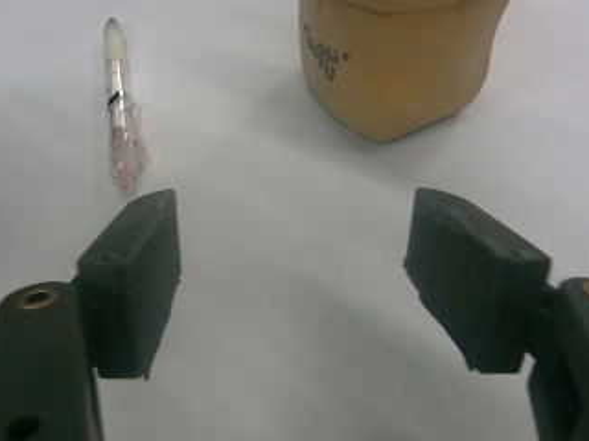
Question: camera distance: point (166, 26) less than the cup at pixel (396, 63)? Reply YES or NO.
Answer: NO

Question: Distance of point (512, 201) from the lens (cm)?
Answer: about 15.4cm

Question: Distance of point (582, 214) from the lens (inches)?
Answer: about 5.9in

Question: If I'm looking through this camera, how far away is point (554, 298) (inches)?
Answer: about 2.8in

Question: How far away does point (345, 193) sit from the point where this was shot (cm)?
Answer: about 16.2cm

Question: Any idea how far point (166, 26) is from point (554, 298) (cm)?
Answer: about 25.6cm

